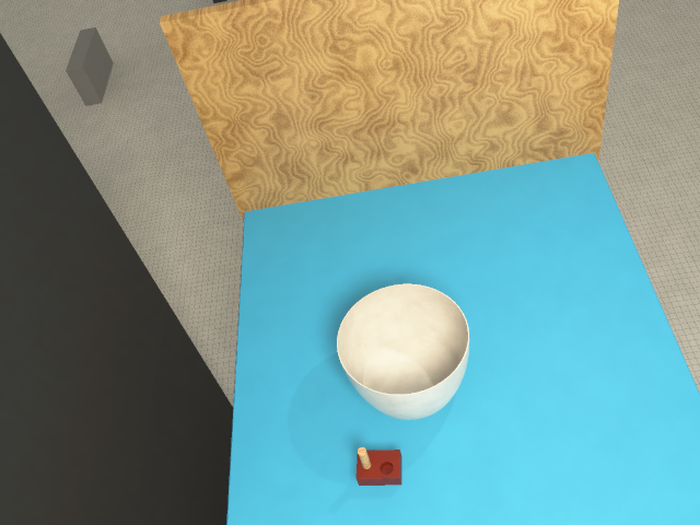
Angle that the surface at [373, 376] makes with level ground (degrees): 0
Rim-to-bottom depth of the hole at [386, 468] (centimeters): 1.1
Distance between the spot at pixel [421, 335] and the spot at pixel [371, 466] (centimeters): 25.2
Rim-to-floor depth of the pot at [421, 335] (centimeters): 11.4
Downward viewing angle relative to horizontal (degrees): 49
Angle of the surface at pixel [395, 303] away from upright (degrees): 7
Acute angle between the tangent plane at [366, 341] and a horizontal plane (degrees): 74
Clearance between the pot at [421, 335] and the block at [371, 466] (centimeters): 5.1
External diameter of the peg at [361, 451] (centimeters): 1.3
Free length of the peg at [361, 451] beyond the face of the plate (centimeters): 4.6
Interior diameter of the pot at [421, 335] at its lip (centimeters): 19.7
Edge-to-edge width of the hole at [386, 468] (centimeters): 2.0
